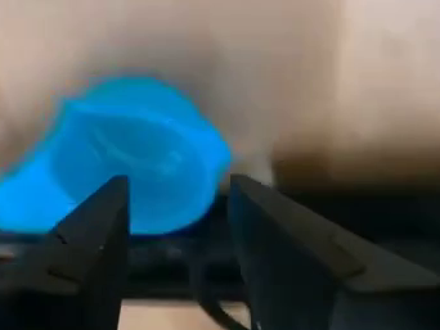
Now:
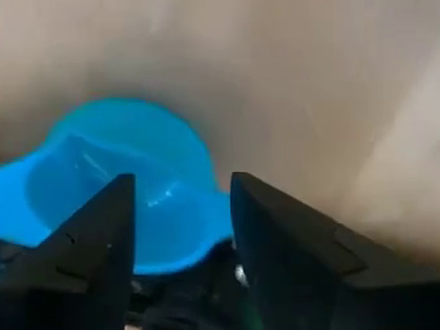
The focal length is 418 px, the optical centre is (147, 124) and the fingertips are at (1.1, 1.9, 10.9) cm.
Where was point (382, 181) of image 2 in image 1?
[359, 93]
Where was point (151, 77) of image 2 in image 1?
[131, 52]
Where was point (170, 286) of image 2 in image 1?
[203, 243]
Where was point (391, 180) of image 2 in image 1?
[366, 89]
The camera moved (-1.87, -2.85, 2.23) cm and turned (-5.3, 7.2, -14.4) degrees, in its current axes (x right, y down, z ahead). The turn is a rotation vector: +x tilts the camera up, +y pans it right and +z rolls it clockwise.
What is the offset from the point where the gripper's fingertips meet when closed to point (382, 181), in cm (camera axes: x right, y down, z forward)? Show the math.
Match in image 1: (359, 93)
Lens distortion: small
Corrected for the turn = (359, 93) rotated by (5.3, -7.2, 14.4) degrees = (304, 102)
Disparity in y = 102 - 181 = -79 px
Pixels from centre = 102 - 124 = -22 px
Depth = (focal length * move down - pixels from centre * move ahead) / disparity = (418 * (-2.85) - (-22) * 2.23) / (-79) = (-1191.3 - (-49.06)) / (-79) = -1142.24 / (-79) = 14.5 cm
Right of the camera = (x - centre x) * depth / focal length = (382 - 147) * 14.5 / 418 = 8.2 cm
Down from the camera = (y - centre y) * depth / focal length = (181 - 124) * 14.5 / 418 = 2.0 cm
From the fingertips = (right, down, depth) - fingertips = (8.2, 2.0, 14.5) - (1.1, 1.9, 10.9) = (7.1, 0.1, 3.6) cm
Would closing now pinch that exact spot? no
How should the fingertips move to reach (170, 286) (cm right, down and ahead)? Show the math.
Match in image 1: (203, 243)
Lens distortion: small
Corrected for the turn = (203, 243) rotated by (5.3, -7.2, 14.4) degrees = (124, 205)
Disparity in y = 205 - 286 = -81 px
Pixels from centre = 205 - 124 = 81 px
Depth = (focal length * move down - pixels from centre * move ahead) / disparity = (418 * (-2.85) - 81 * 2.23) / (-81) = (-1191.3 - 180.63) / (-81) = -1371.93 / (-81) = 16.9 cm
Right of the camera = (x - centre x) * depth / focal length = (170 - 147) * 16.9 / 418 = 0.9 cm
Down from the camera = (y - centre y) * depth / focal length = (286 - 124) * 16.9 / 418 = 6.5 cm
From the fingertips = (right, down, depth) - fingertips = (0.9, 6.5, 16.9) - (1.1, 1.9, 10.9) = (-0.2, 4.6, 6.0) cm
Would closing now pinch that exact spot? no
